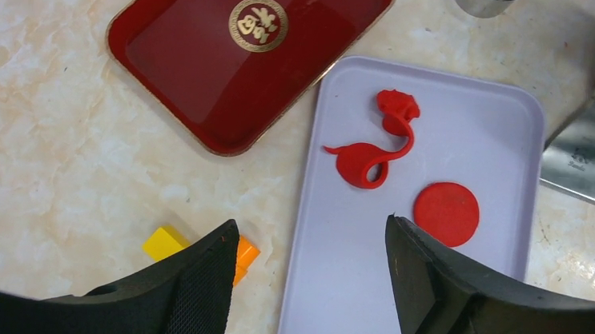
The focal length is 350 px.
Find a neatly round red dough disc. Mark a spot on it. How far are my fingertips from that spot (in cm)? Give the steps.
Where the fingertips would meet: pixel (317, 226), depth ≈ 14.9 cm
Neatly round red dough disc: pixel (447, 205), depth ≈ 32.7 cm
Ahead = object depth − fingertip depth = 32.7 − 14.9 = 17.8 cm
Right of the fingertips ≈ 12.3 cm
Down from the fingertips ≈ 0.4 cm
Total distance = √(ahead² + right² + down²) = √(17.8² + 12.3² + 0.4²) = 21.6 cm
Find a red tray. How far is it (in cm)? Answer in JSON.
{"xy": [230, 49], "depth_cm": 32.8}
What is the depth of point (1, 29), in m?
0.317
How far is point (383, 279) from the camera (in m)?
0.323
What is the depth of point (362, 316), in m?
0.320
